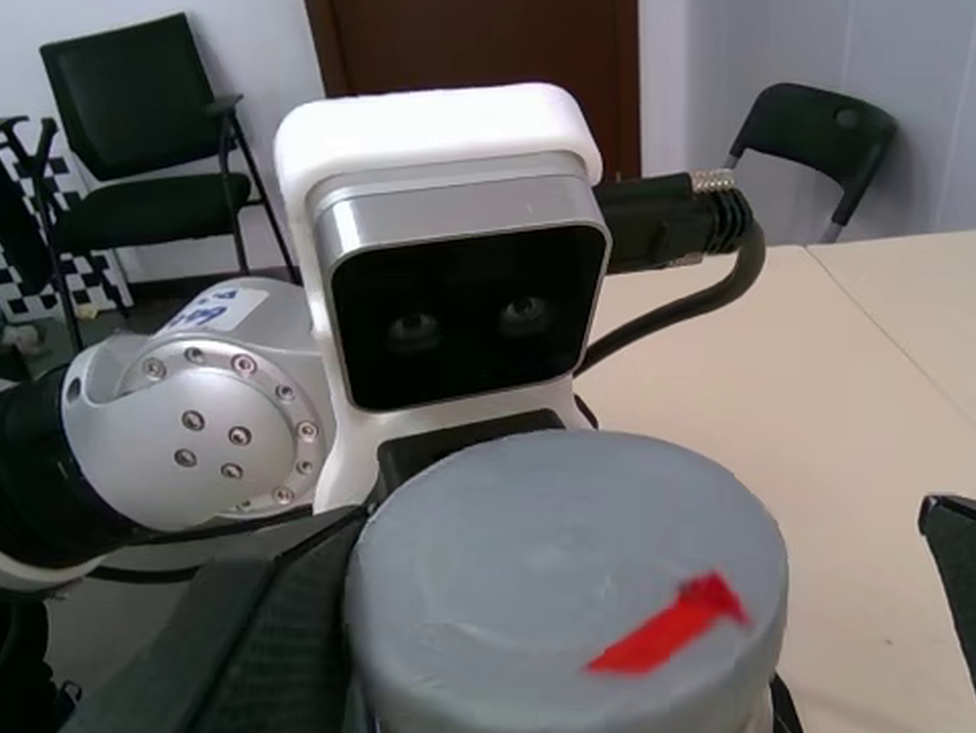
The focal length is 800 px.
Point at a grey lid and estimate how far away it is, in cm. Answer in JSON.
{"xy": [534, 547], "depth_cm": 8.2}
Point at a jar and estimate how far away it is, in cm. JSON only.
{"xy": [567, 602], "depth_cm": 7.6}
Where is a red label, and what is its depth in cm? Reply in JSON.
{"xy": [707, 597], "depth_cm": 7.6}
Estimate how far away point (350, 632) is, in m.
0.083
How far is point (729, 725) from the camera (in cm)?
7.6
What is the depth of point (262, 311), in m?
0.213
